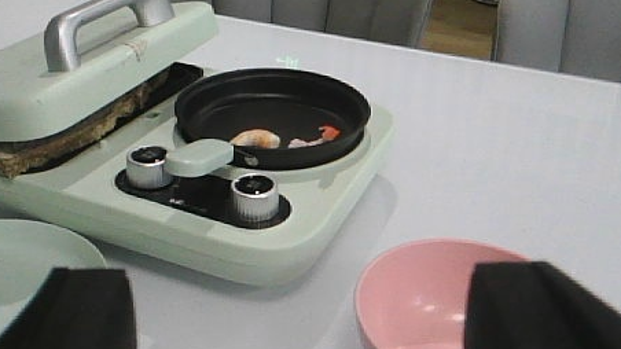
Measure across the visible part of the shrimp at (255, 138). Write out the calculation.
Actual span ≈ 3.9 cm
Edge pixels: (232, 138), (279, 138)
Span in the image = 279 - 232 = 47 px
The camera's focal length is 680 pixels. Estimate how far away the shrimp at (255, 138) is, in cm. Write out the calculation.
Distance from the camera = focal length · actual span / span in the image = 680 · 3.9 / 47 = 56.4 cm
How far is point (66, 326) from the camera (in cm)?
8.8
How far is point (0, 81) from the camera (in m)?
0.507
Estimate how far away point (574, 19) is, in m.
1.224
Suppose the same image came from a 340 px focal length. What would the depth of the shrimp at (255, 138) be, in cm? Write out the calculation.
Distance from the camera = focal length · actual span / span in the image = 340 · 3.9 / 47 = 28.2 cm
